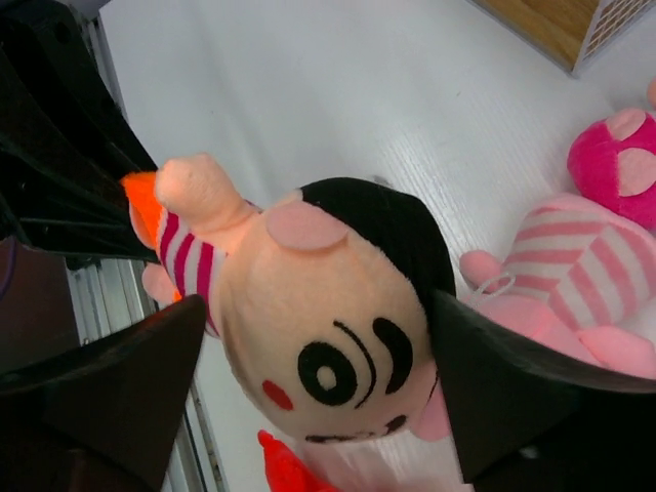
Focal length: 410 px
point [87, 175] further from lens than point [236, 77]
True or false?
false
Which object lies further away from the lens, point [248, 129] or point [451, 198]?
Out of point [248, 129] and point [451, 198], the one further from the camera is point [248, 129].
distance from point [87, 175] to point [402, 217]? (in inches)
As the crow flies, point [87, 175] to point [402, 217] is 5.3 inches.
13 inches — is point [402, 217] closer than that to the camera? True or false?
true
